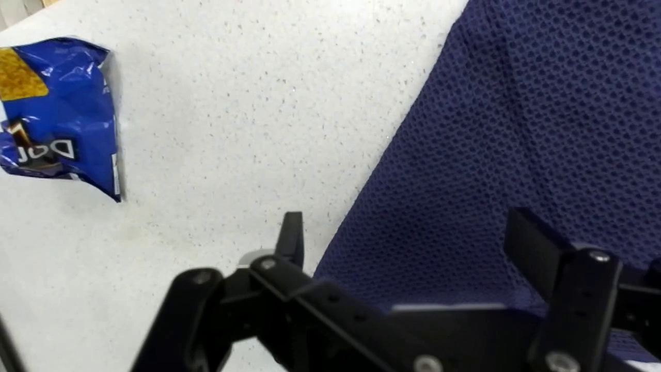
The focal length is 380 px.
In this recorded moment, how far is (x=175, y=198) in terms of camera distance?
1.133 ft

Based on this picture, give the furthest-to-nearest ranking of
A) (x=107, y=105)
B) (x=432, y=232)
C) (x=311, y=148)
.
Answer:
(x=107, y=105), (x=311, y=148), (x=432, y=232)

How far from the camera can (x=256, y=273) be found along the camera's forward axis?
0.359ft

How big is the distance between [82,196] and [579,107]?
43.7 centimetres

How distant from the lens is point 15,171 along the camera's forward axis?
33.5cm

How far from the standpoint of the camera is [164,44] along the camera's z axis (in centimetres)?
30.6

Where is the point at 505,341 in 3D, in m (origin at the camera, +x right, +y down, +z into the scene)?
(0.037, 0.034, 0.081)

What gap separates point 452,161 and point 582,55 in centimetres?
8.9

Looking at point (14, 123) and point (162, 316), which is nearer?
point (162, 316)

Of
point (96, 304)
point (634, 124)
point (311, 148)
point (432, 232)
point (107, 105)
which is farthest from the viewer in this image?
point (96, 304)

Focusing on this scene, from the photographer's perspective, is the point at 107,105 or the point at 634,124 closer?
the point at 634,124

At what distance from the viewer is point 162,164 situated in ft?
1.11

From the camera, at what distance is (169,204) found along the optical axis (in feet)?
1.15

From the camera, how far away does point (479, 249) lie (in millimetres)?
251

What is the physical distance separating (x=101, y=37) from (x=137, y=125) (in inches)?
3.09

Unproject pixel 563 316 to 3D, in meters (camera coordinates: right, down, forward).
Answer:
(0.050, 0.029, 0.082)

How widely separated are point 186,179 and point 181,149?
0.087ft

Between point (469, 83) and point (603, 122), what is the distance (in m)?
0.08

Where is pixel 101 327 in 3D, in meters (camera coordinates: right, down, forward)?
(-0.267, 0.168, 0.434)

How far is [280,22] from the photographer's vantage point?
268 millimetres

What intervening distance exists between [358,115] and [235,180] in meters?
0.12

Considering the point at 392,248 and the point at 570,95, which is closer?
the point at 570,95

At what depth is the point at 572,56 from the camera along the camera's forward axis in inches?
8.10
